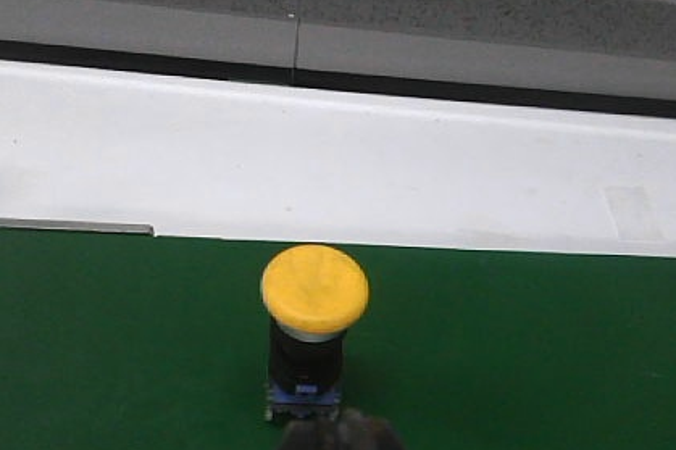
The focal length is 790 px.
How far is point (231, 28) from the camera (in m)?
0.523
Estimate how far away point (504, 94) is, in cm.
57.2
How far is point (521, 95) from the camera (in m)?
0.573
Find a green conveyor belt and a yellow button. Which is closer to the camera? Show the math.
Green conveyor belt: pixel (583, 399), depth ≈ 34.8 cm
Yellow button: pixel (313, 286), depth ≈ 27.0 cm
Comparison: 27.0 < 34.8
Answer: yellow button
